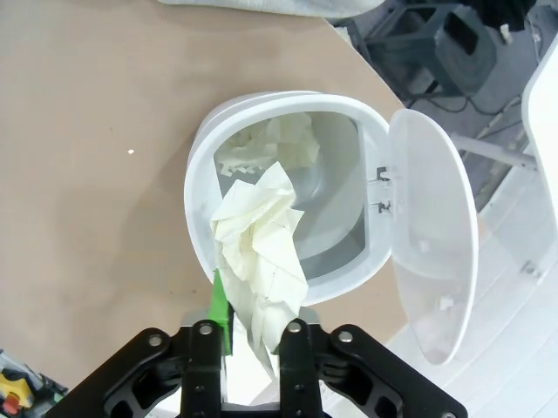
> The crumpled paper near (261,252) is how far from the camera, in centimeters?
11.7
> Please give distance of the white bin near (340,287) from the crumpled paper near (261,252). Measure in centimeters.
11.1
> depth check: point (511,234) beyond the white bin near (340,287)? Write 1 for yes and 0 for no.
1
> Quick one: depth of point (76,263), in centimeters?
29.7
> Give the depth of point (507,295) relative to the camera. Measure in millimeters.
1154
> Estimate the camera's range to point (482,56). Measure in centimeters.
79.9
